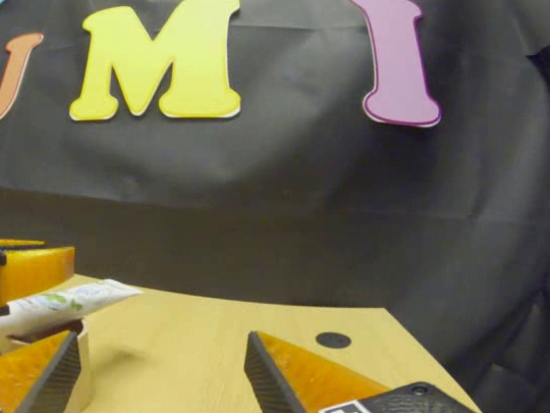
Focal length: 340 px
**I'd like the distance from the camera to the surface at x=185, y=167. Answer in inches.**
21.2 inches

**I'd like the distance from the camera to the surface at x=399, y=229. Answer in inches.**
21.7 inches

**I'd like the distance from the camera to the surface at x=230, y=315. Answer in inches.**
19.6 inches

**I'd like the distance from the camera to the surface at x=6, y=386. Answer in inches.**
2.5 inches

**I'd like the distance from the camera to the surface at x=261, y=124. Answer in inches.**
21.0 inches

